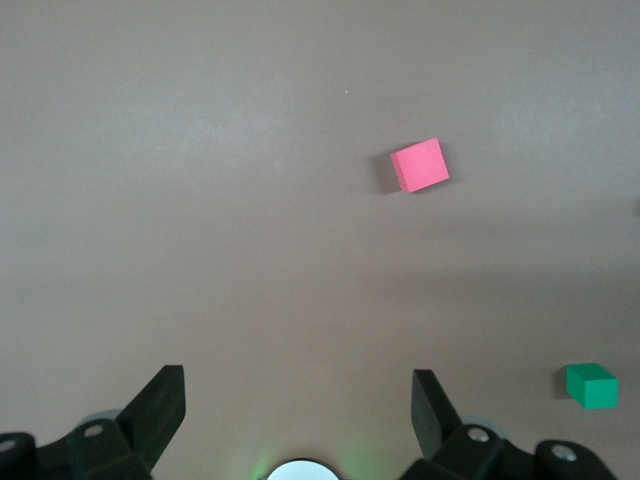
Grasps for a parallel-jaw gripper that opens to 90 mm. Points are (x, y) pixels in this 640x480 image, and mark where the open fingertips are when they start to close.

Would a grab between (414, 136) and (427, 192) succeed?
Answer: Yes

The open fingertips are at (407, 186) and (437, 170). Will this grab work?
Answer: No

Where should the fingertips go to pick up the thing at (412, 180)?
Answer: [[391, 175], [444, 155]]

